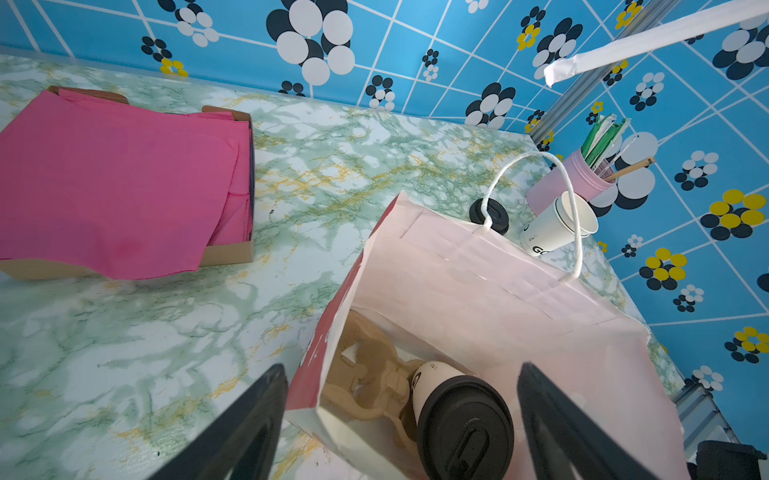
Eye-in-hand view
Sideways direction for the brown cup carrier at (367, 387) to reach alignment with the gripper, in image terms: right.
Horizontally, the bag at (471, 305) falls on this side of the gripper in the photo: right
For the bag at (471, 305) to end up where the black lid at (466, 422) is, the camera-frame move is 1.1 centimeters left, 8.8 centimeters down and 2.4 centimeters back.
